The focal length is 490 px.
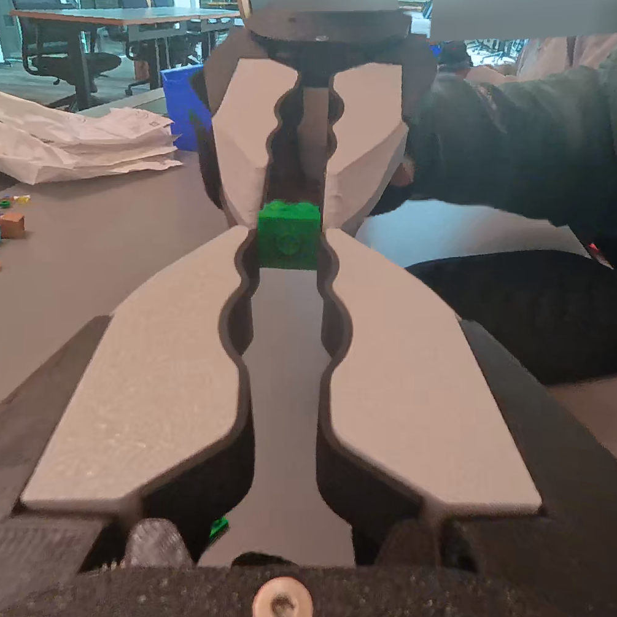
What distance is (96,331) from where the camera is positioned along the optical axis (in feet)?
0.29

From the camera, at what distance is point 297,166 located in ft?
0.73

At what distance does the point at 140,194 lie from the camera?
498mm

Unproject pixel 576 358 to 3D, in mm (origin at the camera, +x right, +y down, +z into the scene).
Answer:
(149, 25, 290)

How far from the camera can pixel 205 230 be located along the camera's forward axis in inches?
17.14

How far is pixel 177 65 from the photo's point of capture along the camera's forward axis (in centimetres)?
445.0

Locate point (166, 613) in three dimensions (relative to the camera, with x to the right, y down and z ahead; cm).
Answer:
(-1.4, 2.9, 5.1)

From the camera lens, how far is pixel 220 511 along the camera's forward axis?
76mm

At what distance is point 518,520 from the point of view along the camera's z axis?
0.214ft

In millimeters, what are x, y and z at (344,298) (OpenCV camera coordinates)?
(7, -3, 100)

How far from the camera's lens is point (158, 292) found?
9.9cm

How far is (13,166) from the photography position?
482 mm
